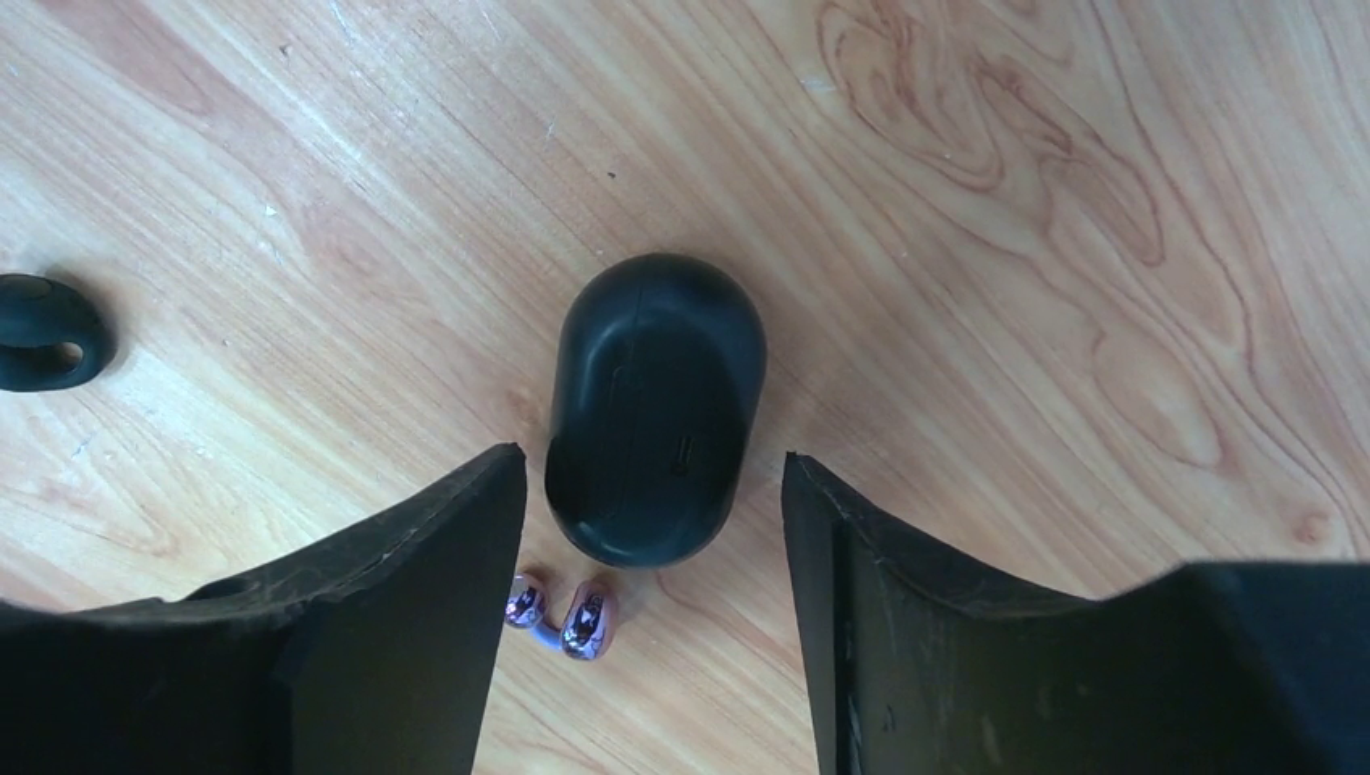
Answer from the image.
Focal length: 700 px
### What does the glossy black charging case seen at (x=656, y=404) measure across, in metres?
roughly 0.039 metres

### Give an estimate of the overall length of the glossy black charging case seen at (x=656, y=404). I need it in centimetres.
roughly 6.4 centimetres

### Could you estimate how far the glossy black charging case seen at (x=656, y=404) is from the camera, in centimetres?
roughly 12.8 centimetres

